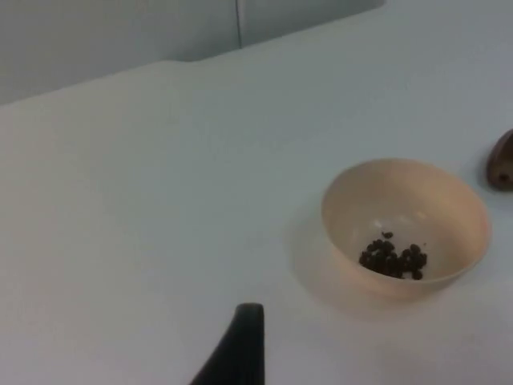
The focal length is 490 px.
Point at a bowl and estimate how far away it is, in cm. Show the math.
Pixel: (409, 198)
Edges: (334, 252), (476, 195)
Apparent span = sqrt((476 - 334)^2 + (252 - 195)^2) = 153 px
Real span: about 14.4 cm
Distance from the camera = focal length * real span / apparent span = 490 * 14.4 / 153 = 46.1 cm
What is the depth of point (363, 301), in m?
0.459
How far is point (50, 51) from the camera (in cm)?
67.1
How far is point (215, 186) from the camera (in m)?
0.569
